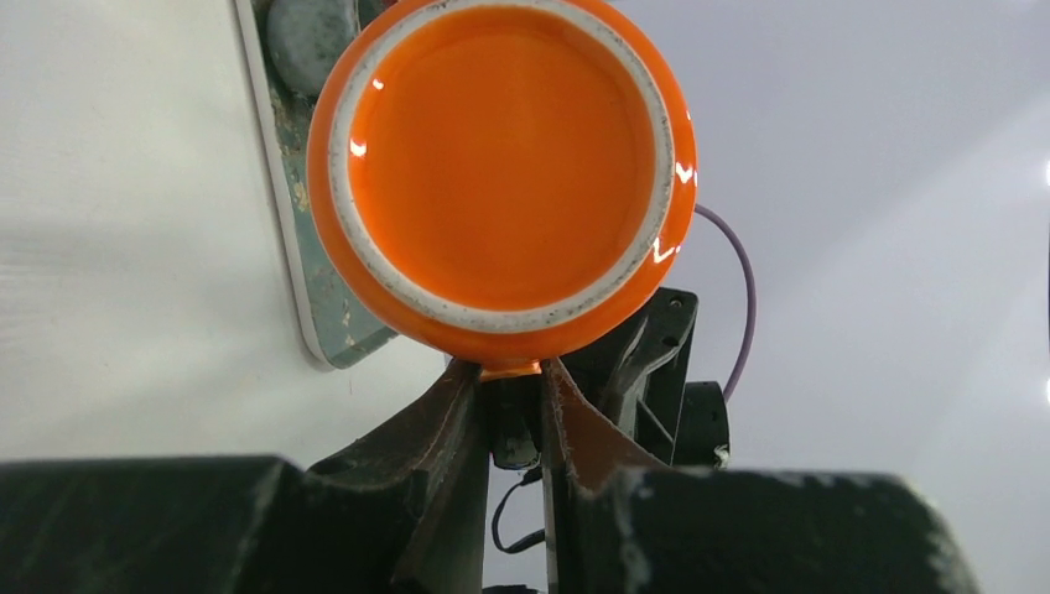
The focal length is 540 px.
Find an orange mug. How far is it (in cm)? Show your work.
Location: (500, 147)
Edges: (308, 188), (695, 188)
Size in the image = 695 - 308 = 387 px
True size ≈ 7.9 cm
Distance from the camera = focal length · true size / size in the image = 540 · 7.9 / 387 = 11.0 cm
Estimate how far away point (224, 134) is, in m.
0.385
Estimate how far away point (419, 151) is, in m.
0.110
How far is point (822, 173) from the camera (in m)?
0.786
